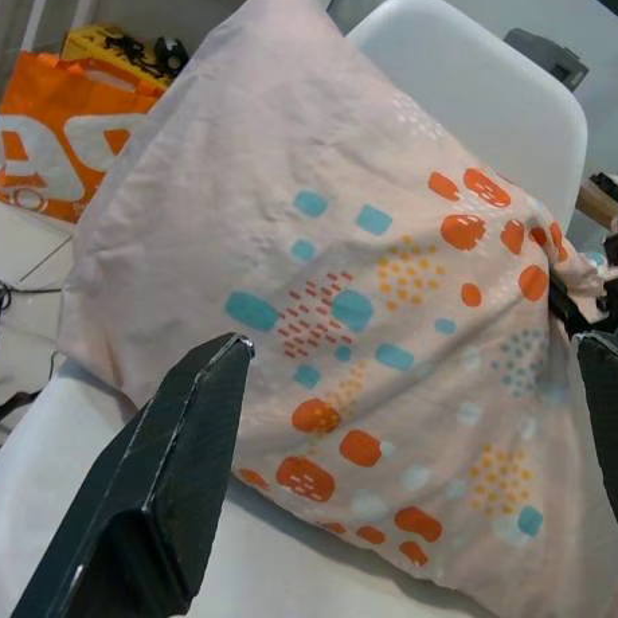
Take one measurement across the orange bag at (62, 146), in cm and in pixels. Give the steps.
Real size ≈ 34.1 cm
Opposite edges: (37, 211), (96, 61)
Apparent size = sqrt((96 - 37)^2 + (211 - 61)^2) = 161 px
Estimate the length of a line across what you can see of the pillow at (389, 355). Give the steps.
Real size ≈ 31.0 cm
Opposite edges: (283, 505), (511, 186)
Apparent size = sqrt((511 - 283)^2 + (505 - 186)^2) = 392 px
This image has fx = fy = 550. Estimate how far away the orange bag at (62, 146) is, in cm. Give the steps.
Distance from the camera = focal length * real size / apparent size = 550 * 34.1 / 161 = 116.5 cm
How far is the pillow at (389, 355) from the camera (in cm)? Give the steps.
Distance from the camera = focal length * real size / apparent size = 550 * 31.0 / 392 = 43.5 cm
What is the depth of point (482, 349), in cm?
42.0
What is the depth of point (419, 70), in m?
0.540
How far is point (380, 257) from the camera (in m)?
0.398
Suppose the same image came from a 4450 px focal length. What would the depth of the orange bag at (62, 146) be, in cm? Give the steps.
Distance from the camera = focal length * real size / apparent size = 4450 * 34.1 / 161 = 942.5 cm
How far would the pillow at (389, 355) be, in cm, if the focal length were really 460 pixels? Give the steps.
Distance from the camera = focal length * real size / apparent size = 460 * 31.0 / 392 = 36.4 cm
